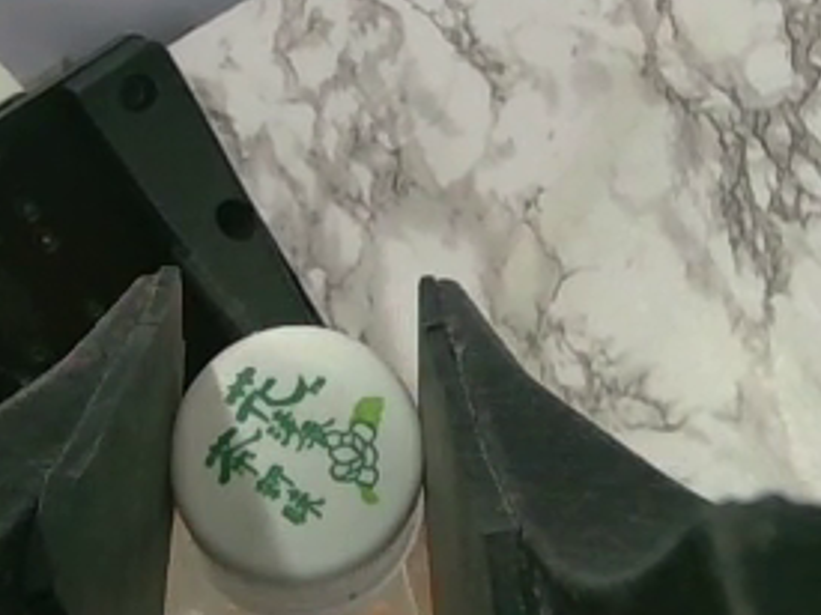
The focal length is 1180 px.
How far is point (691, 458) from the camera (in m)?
0.514
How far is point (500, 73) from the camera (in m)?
0.668
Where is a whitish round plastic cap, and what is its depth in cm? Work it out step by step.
Location: (300, 431)
Opposite edges: (298, 326), (298, 613)
Size in pixels = 613 - 326 = 287 px
Real size ≈ 3.1 cm
Depth = focal length × real size / size in pixels = 1180 × 3.1 / 287 = 12.7 cm
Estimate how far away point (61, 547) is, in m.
0.076
